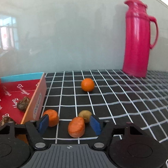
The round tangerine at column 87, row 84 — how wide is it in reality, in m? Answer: About 0.041 meters.
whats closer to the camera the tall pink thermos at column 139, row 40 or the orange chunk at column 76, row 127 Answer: The orange chunk.
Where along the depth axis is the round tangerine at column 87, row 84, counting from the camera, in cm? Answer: About 27.7 centimeters.
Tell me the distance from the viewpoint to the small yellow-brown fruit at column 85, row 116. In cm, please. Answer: About 17.8 centimeters.
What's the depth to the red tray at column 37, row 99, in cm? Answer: About 19.6 centimeters.
